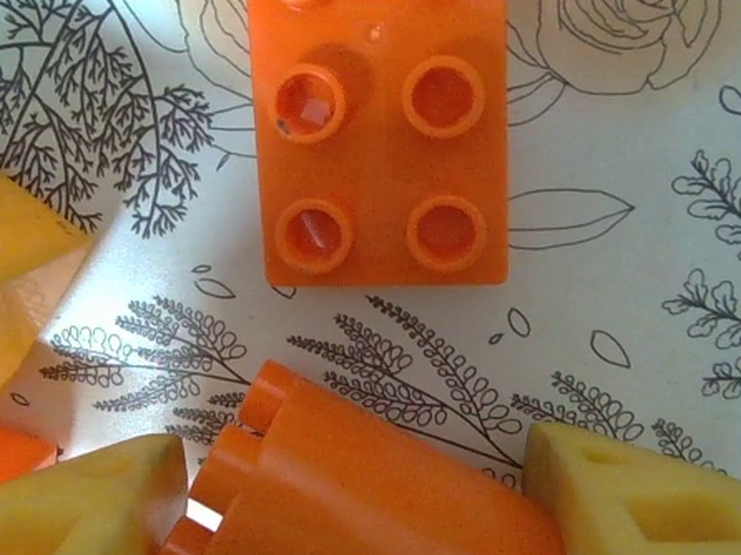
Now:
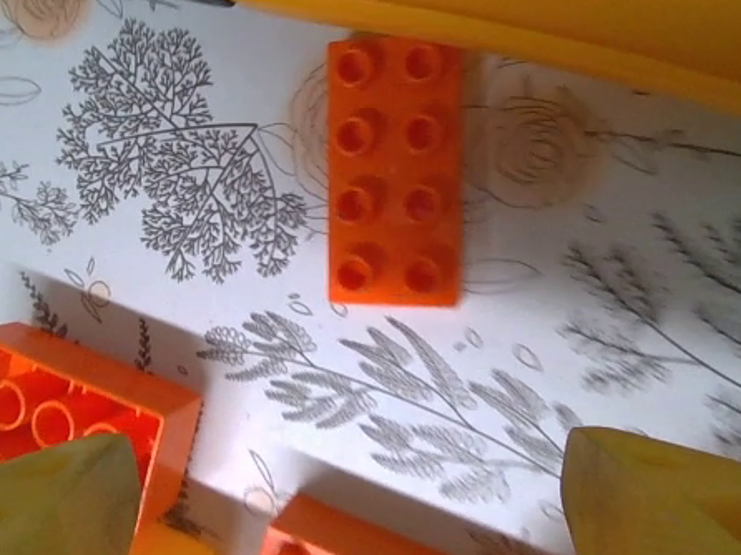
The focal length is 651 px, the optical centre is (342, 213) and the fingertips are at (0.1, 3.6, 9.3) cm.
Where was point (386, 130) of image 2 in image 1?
out of view
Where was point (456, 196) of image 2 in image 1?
[502, 77]
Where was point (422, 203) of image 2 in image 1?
[442, 92]
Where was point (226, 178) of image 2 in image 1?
[58, 64]
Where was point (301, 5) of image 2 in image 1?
out of view
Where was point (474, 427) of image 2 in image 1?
[517, 462]
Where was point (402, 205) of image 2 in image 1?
[402, 98]
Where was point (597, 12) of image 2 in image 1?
out of view
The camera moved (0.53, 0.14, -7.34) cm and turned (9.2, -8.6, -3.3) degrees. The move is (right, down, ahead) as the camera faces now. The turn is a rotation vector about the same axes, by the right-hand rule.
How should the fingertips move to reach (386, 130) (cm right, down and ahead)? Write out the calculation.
Match in image 1: out of view, so can't triangulate
Depth ≈ 15.3 cm
Right of the camera = (x - centre x) * depth / focal length = (386 - 342) * 15.3 / 651 = 1.0 cm
Down from the camera = (y - centre y) * depth / focal length = (130 - 213) * 15.3 / 651 = -2.0 cm
From the fingertips = (right, down, depth) - fingertips = (1.0, -2.0, 15.3) - (0.1, 3.6, 9.3) = (0.9, -5.6, 6.0) cm
Between the fingers? no
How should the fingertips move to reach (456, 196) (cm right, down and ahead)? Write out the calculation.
Match in image 1: (502, 77)
Lens distortion: small
Without the rotation = (502, 77) rotated by (-9.2, 8.6, 3.3) degrees = (611, 192)
Disparity in x = 611 - 456 = 155 px
Pixels from centre = 611 - 342 = 269 px
Depth = (focal length * move right - pixels from centre * move ahead) / disparity = (651 * 0.53 - 269 * (-7.34)) / 155 = (345.03 - (-1974.46)) / 155 = 2319.49 / 155 = 15.0 cm
Right of the camera = (x - centre x) * depth / focal length = (456 - 342) * 15.0 / 651 = 2.6 cm
Down from the camera = (y - centre y) * depth / focal length = (196 - 213) * 15.0 / 651 = -0.4 cm
From the fingertips = (right, down, depth) - fingertips = (2.6, -0.4, 15.0) - (0.1, 3.6, 9.3) = (2.5, -4.0, 5.7) cm
Between the fingers? no
